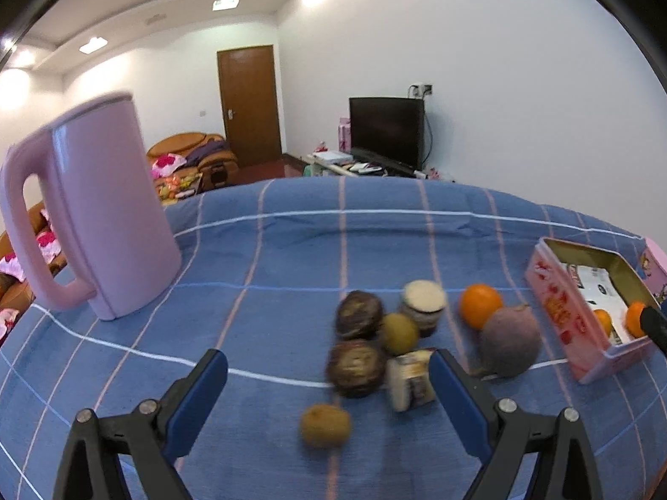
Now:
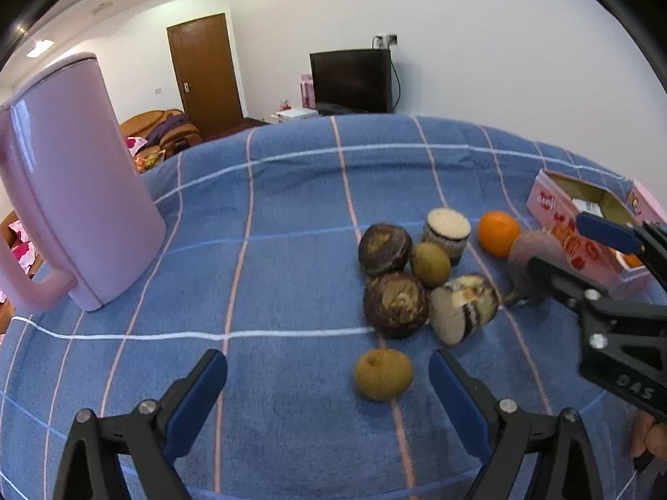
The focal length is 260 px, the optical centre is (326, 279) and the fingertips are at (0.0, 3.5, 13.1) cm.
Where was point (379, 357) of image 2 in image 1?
[320, 412]
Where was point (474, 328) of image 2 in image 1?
[421, 400]
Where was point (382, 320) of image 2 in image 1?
[337, 379]
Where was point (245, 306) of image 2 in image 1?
[230, 346]
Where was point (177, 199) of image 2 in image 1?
[195, 236]
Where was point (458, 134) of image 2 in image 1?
[462, 200]
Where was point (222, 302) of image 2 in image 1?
[212, 339]
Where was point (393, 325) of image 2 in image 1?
[344, 386]
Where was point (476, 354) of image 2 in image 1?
[423, 423]
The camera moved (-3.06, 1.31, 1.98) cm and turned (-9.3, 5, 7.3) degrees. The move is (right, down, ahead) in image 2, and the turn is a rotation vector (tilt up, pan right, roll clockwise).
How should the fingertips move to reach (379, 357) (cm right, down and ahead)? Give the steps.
Match in image 1: (320, 412)
Lens distortion: small
Corrected for the turn = (320, 412) rotated by (9.3, -5, -7.3) degrees = (312, 364)
Shift in x = 312 - 379 = -67 px
Pixels from centre = 312 - 326 = -14 px
Depth = (focal length * move right - pixels from centre * move ahead) / shift = (260 * (-3.06) - (-14) * 1.98) / (-67) = (-795.6 - (-27.72)) / (-67) = -767.88 / (-67) = 11.5 cm
Right of the camera: about 2.5 cm
Down from the camera: about 3.6 cm
From the fingertips = (right, down, depth) - fingertips = (2.5, 3.6, 11.5) - (0.0, 3.5, 13.1) = (2.5, 0.1, -1.6) cm
Is that point where the fingertips would close? maybe
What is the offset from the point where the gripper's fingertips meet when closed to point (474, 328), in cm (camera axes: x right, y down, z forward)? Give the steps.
Match in image 1: (421, 400)
Lens distortion: too large to triangulate
Depth: about 11.7 cm
Right of the camera: about 7.7 cm
Down from the camera: about 2.5 cm
From the fingertips = (right, down, depth) - fingertips = (7.7, 2.5, 11.7) - (0.0, 3.5, 13.1) = (7.7, -1.0, -1.4) cm
Is that point where the fingertips would close? no
